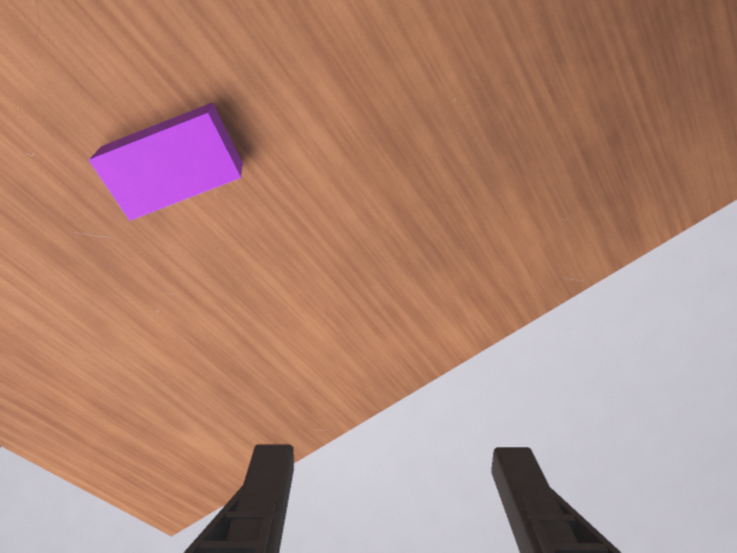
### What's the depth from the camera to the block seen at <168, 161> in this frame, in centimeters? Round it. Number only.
17

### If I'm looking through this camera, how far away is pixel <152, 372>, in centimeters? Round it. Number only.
24

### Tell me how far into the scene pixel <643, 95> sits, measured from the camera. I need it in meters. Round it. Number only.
0.20

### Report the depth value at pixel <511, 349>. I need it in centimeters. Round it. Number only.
132

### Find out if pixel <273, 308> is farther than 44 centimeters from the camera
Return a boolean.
False

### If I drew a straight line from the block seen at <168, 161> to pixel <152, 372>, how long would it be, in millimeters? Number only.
110

